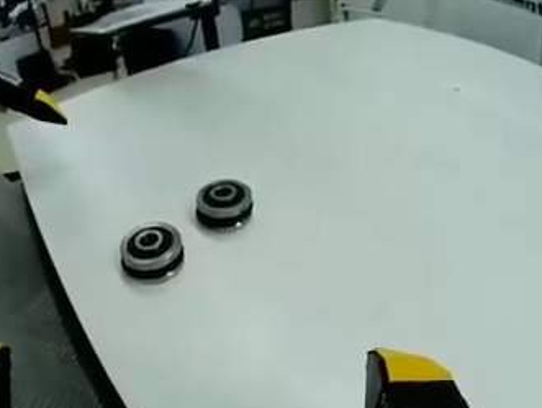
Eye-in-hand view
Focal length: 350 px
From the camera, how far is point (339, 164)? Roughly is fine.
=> ~32cm
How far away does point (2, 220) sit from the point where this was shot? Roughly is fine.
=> ~24cm
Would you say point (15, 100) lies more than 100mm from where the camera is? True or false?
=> true
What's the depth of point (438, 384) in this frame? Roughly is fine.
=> ~8cm
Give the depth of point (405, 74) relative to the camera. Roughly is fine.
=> ~54cm
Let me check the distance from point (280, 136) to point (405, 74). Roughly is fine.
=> ~32cm
